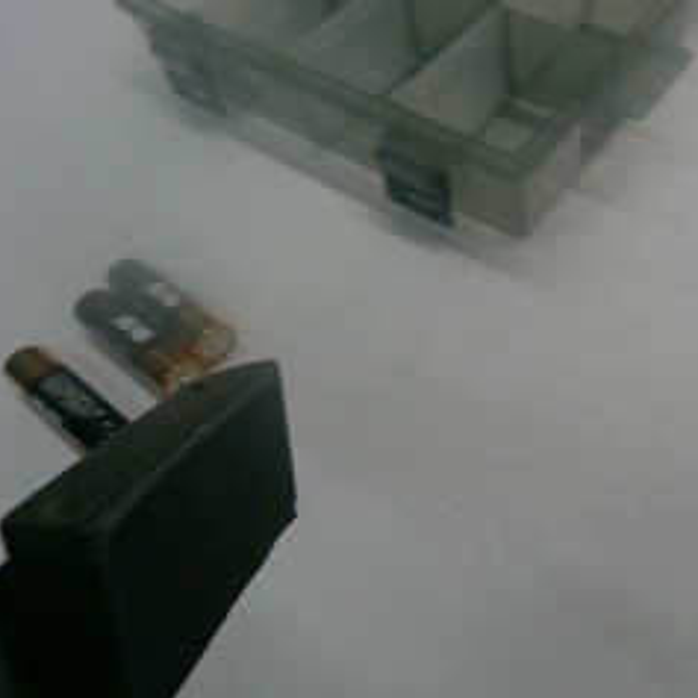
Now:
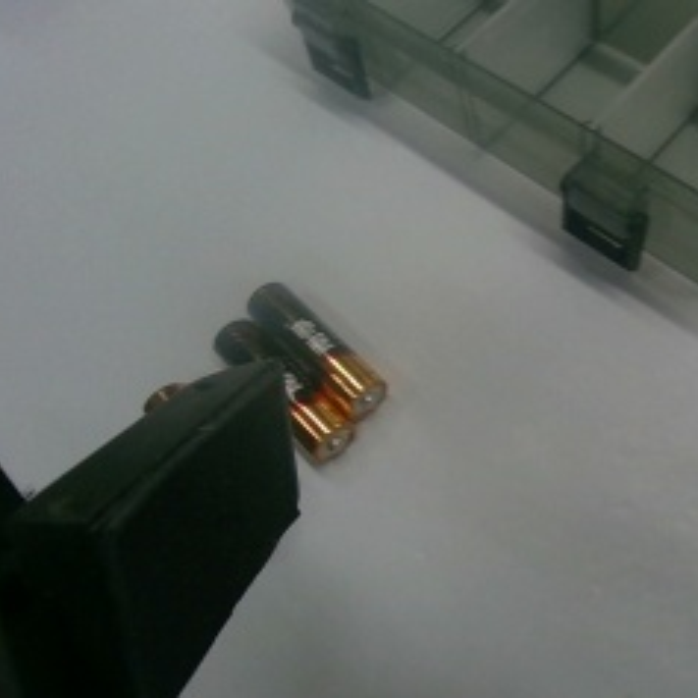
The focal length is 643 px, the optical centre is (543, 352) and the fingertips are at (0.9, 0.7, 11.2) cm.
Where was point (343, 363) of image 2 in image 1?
[192, 314]
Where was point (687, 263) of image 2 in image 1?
[492, 216]
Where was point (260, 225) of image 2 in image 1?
[122, 218]
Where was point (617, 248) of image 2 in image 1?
[433, 210]
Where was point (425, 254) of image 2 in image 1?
[272, 231]
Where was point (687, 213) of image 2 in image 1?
[476, 165]
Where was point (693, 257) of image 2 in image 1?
[495, 210]
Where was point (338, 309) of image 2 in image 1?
[193, 279]
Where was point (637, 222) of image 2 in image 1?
[437, 177]
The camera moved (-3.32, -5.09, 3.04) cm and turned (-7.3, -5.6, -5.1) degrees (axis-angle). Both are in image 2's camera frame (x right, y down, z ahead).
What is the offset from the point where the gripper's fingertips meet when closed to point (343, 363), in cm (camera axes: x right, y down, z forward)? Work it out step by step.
Match in image 1: (192, 314)
Lens distortion: small
With the camera's turn undone = (192, 314) rotated by (7.3, 5.6, 5.1) degrees = (272, 207)
Parallax in y = 207 - 363 = -156 px
Pixels from centre = 207 - 352 = -145 px
Depth = (focal length · move down - pixels from centre · move ahead) / parallax = (643 · (-5.09) - (-145) · 3.04) / (-156) = (-3272.87 - (-440.8)) / (-156) = -2832.07 / (-156) = 18.2 cm
Right of the camera = (x - centre x) · depth / focal length = (343 - 543) · 18.2 / 643 = -5.7 cm
Down from the camera = (y - centre y) · depth / focal length = (363 - 352) · 18.2 / 643 = 0.3 cm
From the fingertips = (right, down, depth) - fingertips = (-5.7, 0.3, 18.2) - (0.9, 0.7, 11.2) = (-6.6, -0.4, 7.0) cm
Would closing now pinch that exact spot? no
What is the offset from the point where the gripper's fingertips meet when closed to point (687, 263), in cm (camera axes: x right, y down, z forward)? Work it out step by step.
Match in image 1: (492, 216)
Lens distortion: small
With the camera's turn undone = (492, 216) rotated by (7.3, 5.6, 5.1) degrees = (571, 127)
Parallax in y = 127 - 263 = -136 px
Pixels from centre = 127 - 352 = -225 px
Depth = (focal length · move down - pixels from centre · move ahead) / parallax = (643 · (-5.09) - (-225) · 3.04) / (-136) = (-3272.87 - (-684)) / (-136) = -2588.87 / (-136) = 19.0 cm
Right of the camera = (x - centre x) · depth / focal length = (687 - 543) · 19.0 / 643 = 4.3 cm
Down from the camera = (y - centre y) · depth / focal length = (263 - 352) · 19.0 / 643 = -2.6 cm
From the fingertips = (right, down, depth) - fingertips = (4.3, -2.6, 19.0) - (0.9, 0.7, 11.2) = (3.4, -3.3, 7.8) cm
Would closing now pinch that exact spot? no
